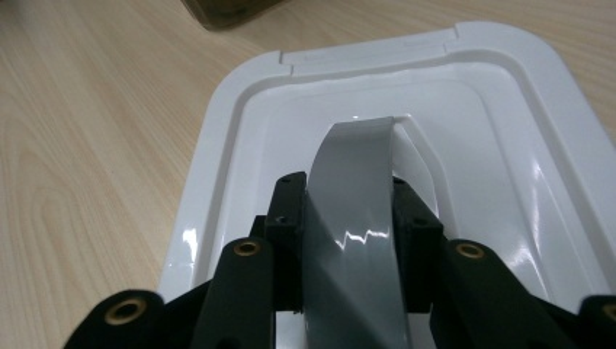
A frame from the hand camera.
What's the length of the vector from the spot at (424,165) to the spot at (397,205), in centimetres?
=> 4.9 centimetres
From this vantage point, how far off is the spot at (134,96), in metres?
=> 0.204 metres
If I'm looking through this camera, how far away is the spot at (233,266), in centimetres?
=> 5.9 centimetres
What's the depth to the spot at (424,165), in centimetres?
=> 11.5 centimetres
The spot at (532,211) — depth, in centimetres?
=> 12.0 centimetres
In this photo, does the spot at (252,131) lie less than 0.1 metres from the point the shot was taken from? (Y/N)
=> N
